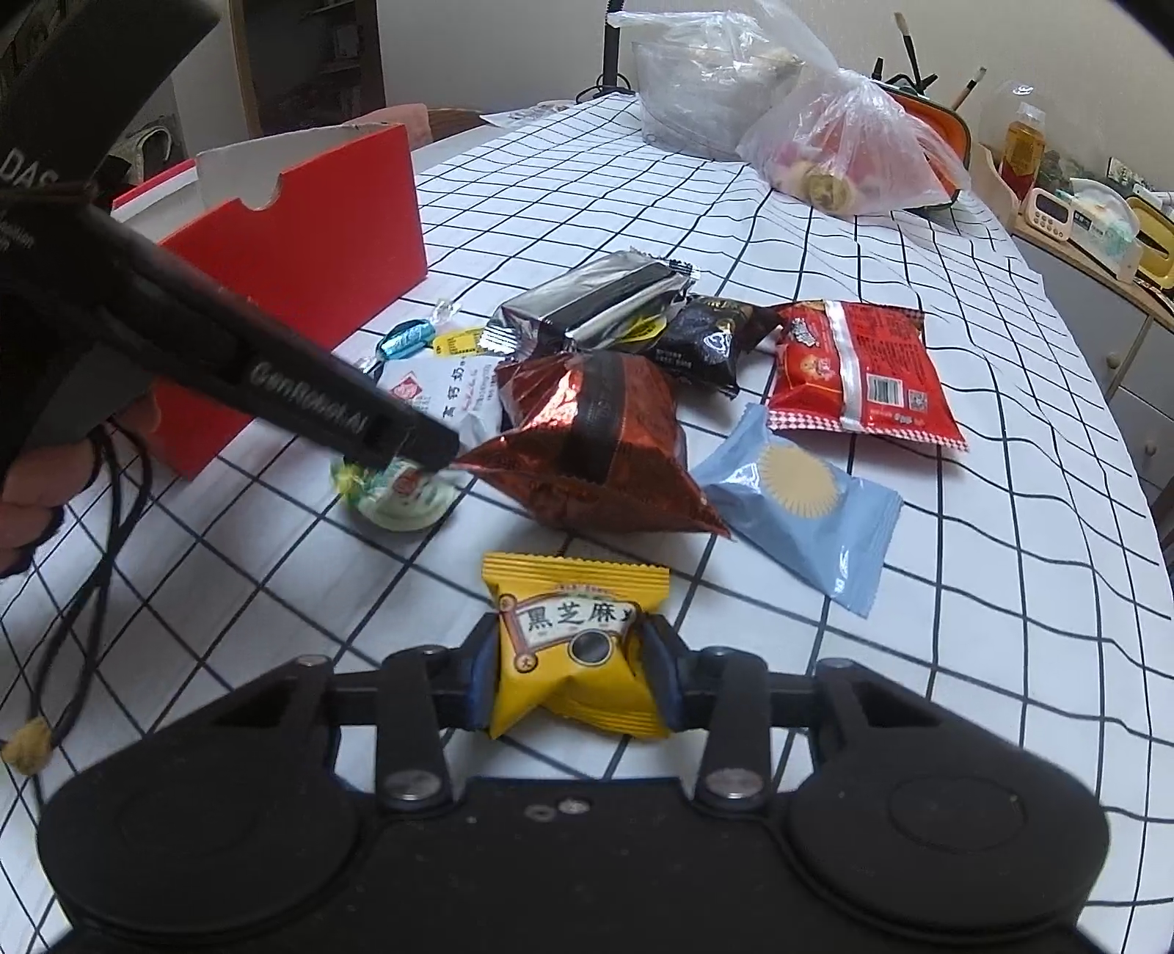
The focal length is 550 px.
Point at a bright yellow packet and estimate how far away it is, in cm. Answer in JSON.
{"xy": [569, 637], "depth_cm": 13.0}
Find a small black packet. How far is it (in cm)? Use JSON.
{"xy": [703, 339], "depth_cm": 23.6}
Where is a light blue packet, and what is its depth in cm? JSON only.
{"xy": [813, 518], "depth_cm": 18.4}
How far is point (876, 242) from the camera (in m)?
0.401
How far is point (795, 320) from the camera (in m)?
0.251
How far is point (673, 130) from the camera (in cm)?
55.8
